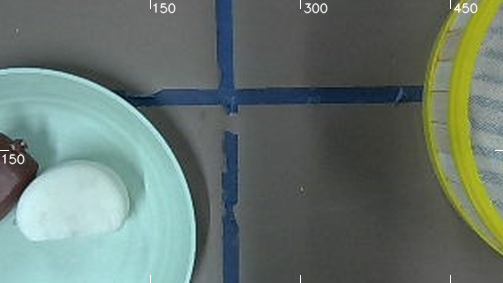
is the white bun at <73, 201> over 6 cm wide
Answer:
no
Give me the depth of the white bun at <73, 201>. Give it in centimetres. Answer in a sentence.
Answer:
The white bun at <73, 201> has a depth from the camera of 43.2 cm.
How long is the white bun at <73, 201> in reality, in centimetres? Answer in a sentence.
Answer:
Tip to tip, the white bun at <73, 201> measures about 6.3 cm.
